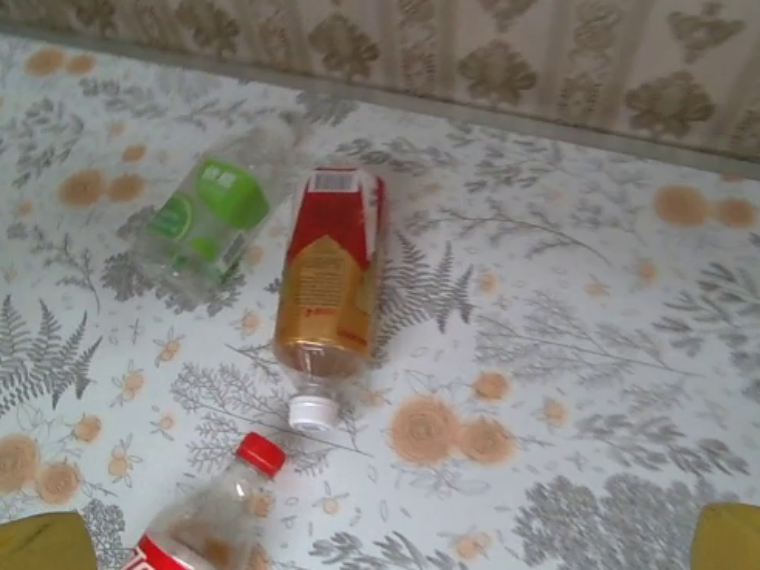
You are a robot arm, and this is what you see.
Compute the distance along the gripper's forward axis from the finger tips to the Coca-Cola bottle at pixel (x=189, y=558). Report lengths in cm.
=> 17.1 centimetres
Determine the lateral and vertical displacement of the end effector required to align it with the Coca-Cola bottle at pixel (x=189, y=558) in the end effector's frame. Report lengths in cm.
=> 10.7 centimetres left, 19.3 centimetres down
